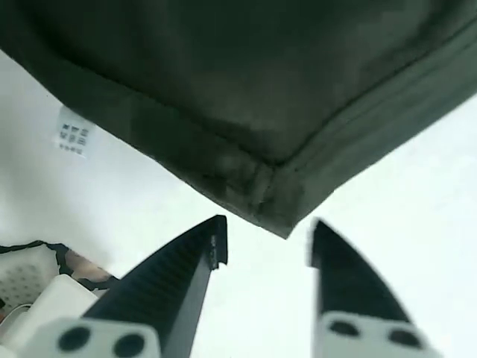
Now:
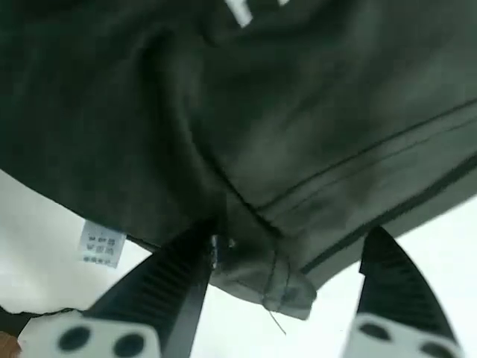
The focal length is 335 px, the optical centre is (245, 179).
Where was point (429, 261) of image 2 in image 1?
[417, 194]
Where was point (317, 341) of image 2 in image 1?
[296, 290]
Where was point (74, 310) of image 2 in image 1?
[44, 244]
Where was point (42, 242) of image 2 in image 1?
[16, 157]
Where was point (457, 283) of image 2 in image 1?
[445, 222]
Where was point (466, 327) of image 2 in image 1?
[452, 280]
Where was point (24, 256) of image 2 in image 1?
out of view
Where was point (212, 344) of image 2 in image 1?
hidden
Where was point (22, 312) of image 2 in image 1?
out of view
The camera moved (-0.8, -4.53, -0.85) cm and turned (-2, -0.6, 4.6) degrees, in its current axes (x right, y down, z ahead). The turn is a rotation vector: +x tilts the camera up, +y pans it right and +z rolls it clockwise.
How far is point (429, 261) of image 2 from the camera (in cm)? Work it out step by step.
In image 1: (417, 194)
Lens distortion: small
Corrected for the turn = (417, 194) rotated by (2, 0.6, -4.6) degrees = (422, 168)
Disparity in y = 168 - 261 = -93 px
Pixels from centre = 168 - 179 = -11 px
Depth = (focal length * move down - pixels from centre * move ahead) / disparity = (335 * (-4.53) - (-11) * (-0.85)) / (-93) = (-1517.55 - 9.35) / (-93) = -1526.9 / (-93) = 16.4 cm
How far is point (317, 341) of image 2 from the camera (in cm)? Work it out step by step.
In image 1: (296, 290)
Lens distortion: small
Corrected for the turn = (296, 290) rotated by (2, 0.6, -4.6) degrees = (307, 273)
Disparity in y = 273 - 341 = -68 px
Pixels from centre = 273 - 179 = 94 px
Depth = (focal length * move down - pixels from centre * move ahead) / disparity = (335 * (-4.53) - 94 * (-0.85)) / (-68) = (-1517.55 - (-79.9)) / (-68) = -1437.65 / (-68) = 21.1 cm
